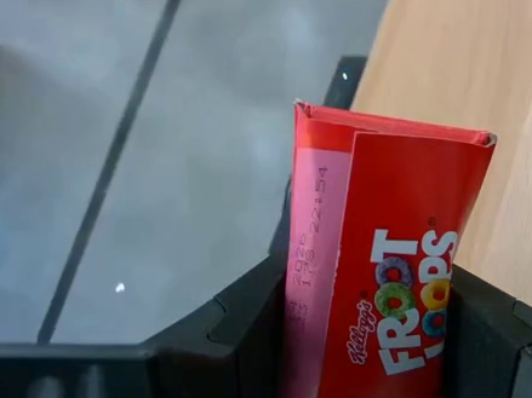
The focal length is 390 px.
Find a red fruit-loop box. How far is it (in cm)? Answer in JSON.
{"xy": [389, 172], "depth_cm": 7.0}
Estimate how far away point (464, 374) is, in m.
0.075
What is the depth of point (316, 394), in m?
0.076
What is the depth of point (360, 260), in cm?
7.2
